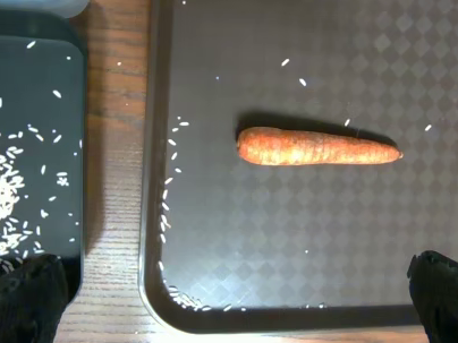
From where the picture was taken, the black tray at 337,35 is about 28.2 cm away.
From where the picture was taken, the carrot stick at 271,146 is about 26.2 cm away.
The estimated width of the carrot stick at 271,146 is 2.3 cm.
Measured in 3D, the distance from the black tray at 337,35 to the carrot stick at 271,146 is 10.2 cm.
